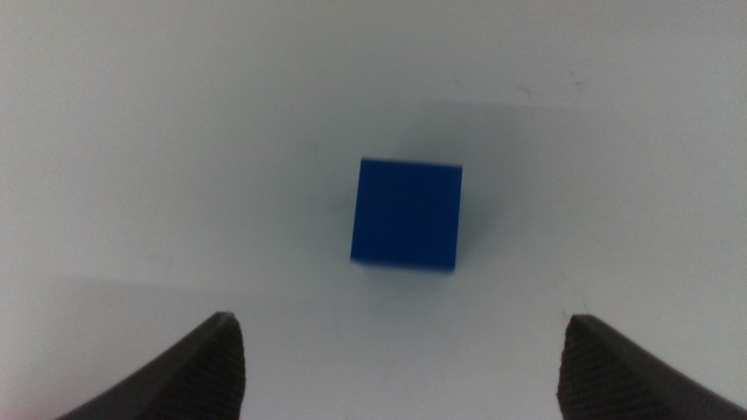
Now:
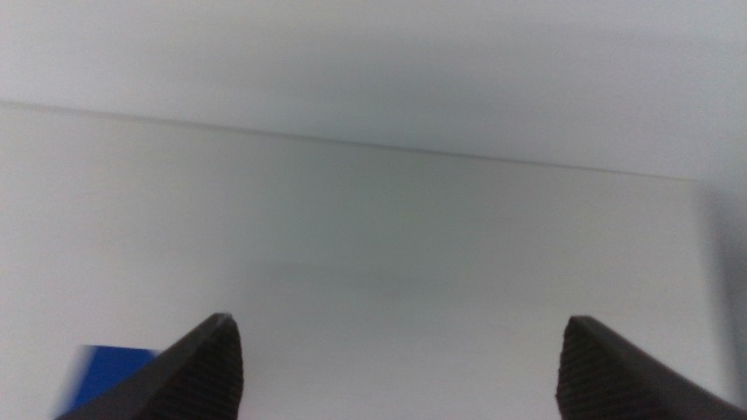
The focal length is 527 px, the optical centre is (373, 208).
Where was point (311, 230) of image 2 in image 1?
[249, 126]
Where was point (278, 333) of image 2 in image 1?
hidden
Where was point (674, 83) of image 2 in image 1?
out of view
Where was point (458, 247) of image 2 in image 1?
[528, 147]
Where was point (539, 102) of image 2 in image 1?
out of view
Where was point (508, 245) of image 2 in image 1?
[631, 136]
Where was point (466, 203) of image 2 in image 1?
[548, 48]
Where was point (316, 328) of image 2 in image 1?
[265, 319]
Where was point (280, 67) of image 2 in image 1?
out of view
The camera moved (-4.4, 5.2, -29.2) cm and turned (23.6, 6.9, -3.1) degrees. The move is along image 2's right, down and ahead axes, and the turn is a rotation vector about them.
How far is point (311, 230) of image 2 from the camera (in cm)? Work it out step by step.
In image 1: (249, 126)
Lens distortion: small
Corrected for the turn = (249, 126) rotated by (-23.6, -6.9, 3.1) degrees = (175, 339)
Parallax in x = 175 - 311 = -136 px
Pixels from centre = 175 - 373 = -198 px
Depth = (focal length · move right - pixels from centre · move ahead) / parallax = (527 · (-4.4) - (-198) · (-29.2)) / (-136) = (-2318.8 - 5781.6) / (-136) = -8100.4 / (-136) = 59.6 cm
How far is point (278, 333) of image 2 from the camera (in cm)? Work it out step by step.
In image 1: hidden, so can't triangulate
Estimated depth ≈ 53.1 cm
